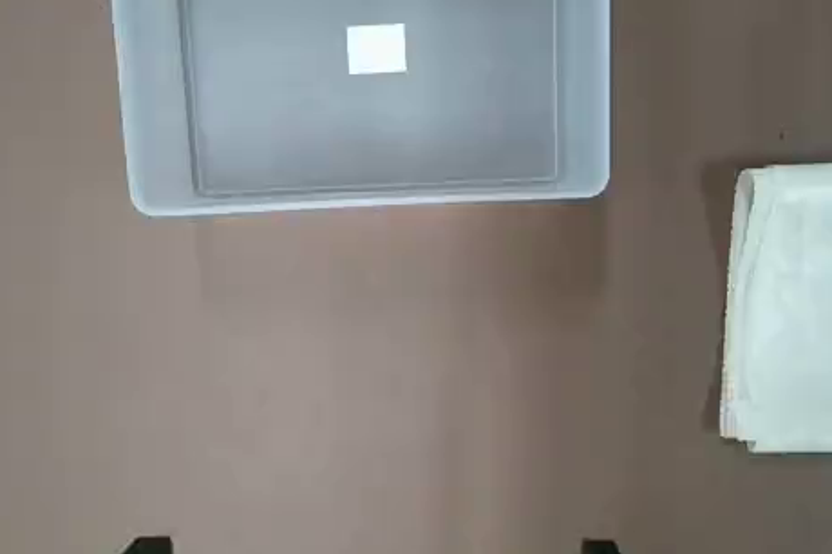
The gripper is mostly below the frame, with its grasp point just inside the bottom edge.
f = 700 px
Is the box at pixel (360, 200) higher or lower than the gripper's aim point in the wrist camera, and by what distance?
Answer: up by 9.2 centimetres
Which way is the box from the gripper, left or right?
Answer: left
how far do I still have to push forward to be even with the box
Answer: 33.3 centimetres
